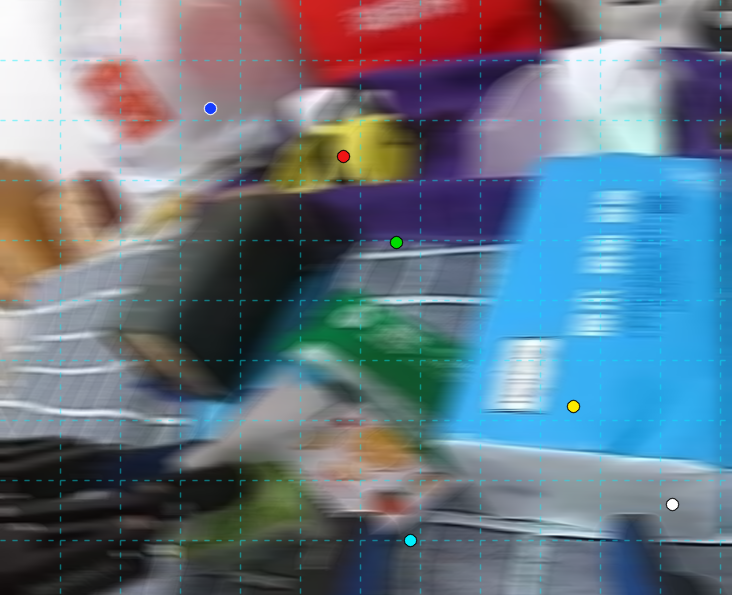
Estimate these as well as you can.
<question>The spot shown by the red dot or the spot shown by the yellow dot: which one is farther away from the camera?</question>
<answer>The spot shown by the red dot, by depth.</answer>
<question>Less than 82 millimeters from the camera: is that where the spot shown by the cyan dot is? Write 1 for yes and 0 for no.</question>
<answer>0</answer>
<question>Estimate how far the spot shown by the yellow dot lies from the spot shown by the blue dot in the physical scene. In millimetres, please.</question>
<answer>486 millimeters</answer>
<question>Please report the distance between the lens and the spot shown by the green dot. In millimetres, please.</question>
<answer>I'd estimate 337 millimeters.</answer>
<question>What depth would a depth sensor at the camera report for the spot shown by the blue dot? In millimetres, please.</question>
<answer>Around 516 millimeters.</answer>
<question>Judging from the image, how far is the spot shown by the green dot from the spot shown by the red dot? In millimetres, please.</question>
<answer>100 millimeters</answer>
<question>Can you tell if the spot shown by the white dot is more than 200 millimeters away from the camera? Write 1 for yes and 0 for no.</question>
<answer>0</answer>
